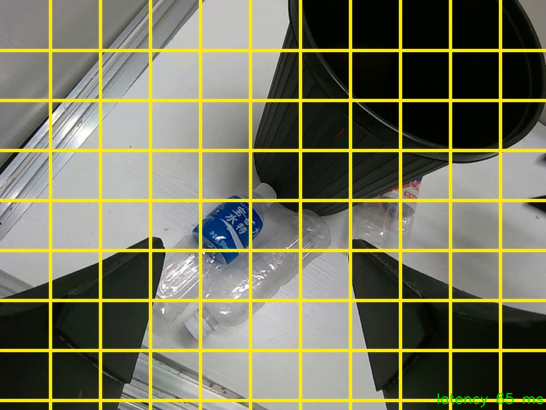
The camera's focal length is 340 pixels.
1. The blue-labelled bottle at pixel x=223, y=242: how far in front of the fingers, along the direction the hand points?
To be level with the blue-labelled bottle at pixel x=223, y=242, the gripper must still advance 13.4 cm.
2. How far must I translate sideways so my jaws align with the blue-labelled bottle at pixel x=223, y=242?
Relative to the jaws, the side-to-side position of the blue-labelled bottle at pixel x=223, y=242 is 4.5 cm left.
